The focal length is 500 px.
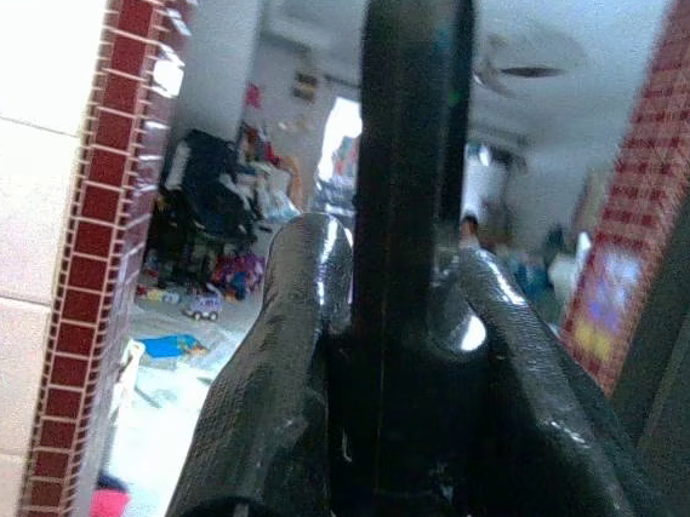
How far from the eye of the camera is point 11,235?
64.1cm

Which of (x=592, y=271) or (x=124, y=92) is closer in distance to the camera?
(x=124, y=92)

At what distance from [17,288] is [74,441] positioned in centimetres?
23.5

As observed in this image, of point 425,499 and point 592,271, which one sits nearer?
point 425,499

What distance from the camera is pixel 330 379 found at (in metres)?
0.064

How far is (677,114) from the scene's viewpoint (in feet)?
2.859

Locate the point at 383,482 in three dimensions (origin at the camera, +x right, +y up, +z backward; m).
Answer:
(0.005, -0.029, -0.065)

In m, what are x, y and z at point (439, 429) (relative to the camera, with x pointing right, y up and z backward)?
(0.012, -0.021, -0.061)

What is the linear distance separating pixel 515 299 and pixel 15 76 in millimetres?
715

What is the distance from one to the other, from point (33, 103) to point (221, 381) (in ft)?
2.263

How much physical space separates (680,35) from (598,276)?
1.554 ft

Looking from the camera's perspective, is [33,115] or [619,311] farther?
[619,311]

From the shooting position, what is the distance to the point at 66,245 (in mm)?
650

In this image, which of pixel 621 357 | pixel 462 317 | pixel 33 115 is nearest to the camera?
pixel 462 317

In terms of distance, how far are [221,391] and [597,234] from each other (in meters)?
1.072

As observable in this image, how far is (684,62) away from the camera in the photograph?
34.74 inches

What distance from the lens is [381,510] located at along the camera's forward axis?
66 millimetres

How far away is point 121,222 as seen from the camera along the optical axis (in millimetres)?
648

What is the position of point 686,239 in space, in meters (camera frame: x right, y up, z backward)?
(0.589, 0.033, -0.836)

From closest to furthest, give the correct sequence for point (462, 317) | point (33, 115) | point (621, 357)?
point (462, 317)
point (33, 115)
point (621, 357)

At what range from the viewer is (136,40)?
1.978 feet

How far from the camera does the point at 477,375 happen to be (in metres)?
0.061
